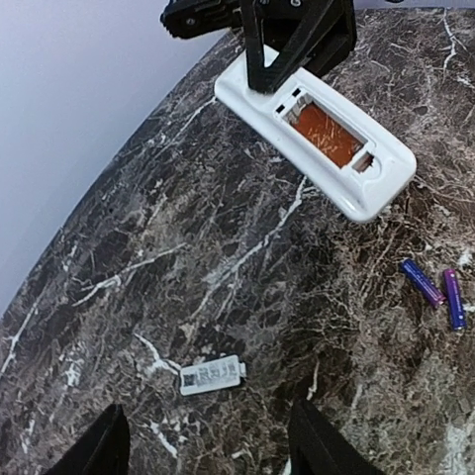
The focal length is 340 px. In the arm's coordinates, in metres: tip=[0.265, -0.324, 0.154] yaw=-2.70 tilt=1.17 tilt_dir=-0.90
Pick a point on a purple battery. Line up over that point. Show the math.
Purple battery: at (411, 269)
Spot straight below the gripper: (310, 441)
Error right in the picture ≈ 0.095 m
Error up in the picture ≈ 0.098 m
Picture right, in the arm's axes = (cos(yaw), sin(yaw)) = (cos(-2.70), sin(-2.70)) = (-0.904, -0.427)
Picture up, in the arm's axes = (-sin(yaw), cos(yaw)) = (0.427, -0.904)
Move = error right · picture right + error up · picture up = 0.095 · (-0.904, -0.427) + 0.098 · (0.427, -0.904) = (-0.044, -0.129) m
Goal = tip + move = (0.265, -0.324) + (-0.044, -0.129) = (0.221, -0.453) m
Length of the move = √((-0.044)² + (-0.129)²) = 0.136 m
Lined up before the move (within 0.02 m)? 0.136 ≥ 0.02, so no
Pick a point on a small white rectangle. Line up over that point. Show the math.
Small white rectangle: at (222, 373)
Spot straight below the gripper: (310, 441)
Error right in the picture ≈ -0.060 m
Error up in the picture ≈ 0.060 m
Picture right, in the arm's axes = (cos(yaw), sin(yaw)) = (cos(-2.70), sin(-2.70)) = (-0.904, -0.427)
Picture up, in the arm's axes = (-sin(yaw), cos(yaw)) = (0.427, -0.904)
Move = error right · picture right + error up · picture up = -0.060 · (-0.904, -0.427) + 0.060 · (0.427, -0.904) = (0.080, -0.029) m
Goal = tip + move = (0.265, -0.324) + (0.080, -0.029) = (0.345, -0.353) m
Length of the move = √(0.080² + (-0.029)²) = 0.085 m
Lined up before the move (within 0.02 m)? 0.085 ≥ 0.02, so no
